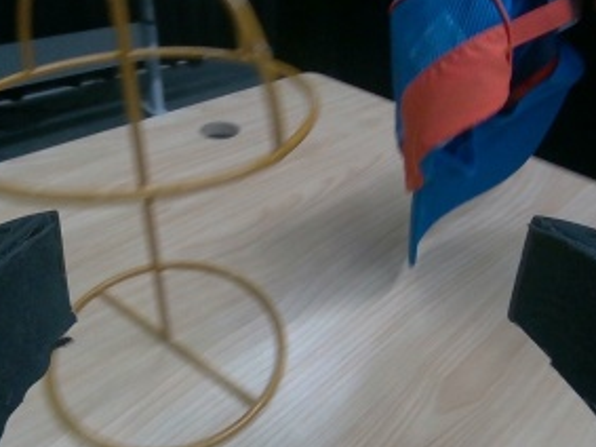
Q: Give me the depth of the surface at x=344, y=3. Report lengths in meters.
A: approximately 1.517 m
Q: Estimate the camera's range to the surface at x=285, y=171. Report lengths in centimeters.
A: approximately 50.4 cm
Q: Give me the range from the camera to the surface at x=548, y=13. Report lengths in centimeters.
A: approximately 26.9 cm
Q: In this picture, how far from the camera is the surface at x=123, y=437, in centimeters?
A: approximately 25.4 cm
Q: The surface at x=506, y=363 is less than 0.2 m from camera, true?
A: no
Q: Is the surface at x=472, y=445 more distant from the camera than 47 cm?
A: no
